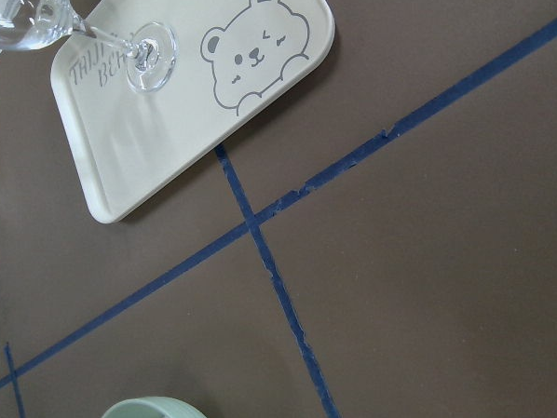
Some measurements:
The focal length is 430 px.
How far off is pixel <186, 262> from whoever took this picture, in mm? 396mm
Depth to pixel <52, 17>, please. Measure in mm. 320mm
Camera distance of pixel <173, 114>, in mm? 411mm
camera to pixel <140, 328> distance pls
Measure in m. 0.424m
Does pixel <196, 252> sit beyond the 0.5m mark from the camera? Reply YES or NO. NO
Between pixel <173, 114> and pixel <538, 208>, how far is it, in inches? 12.3in
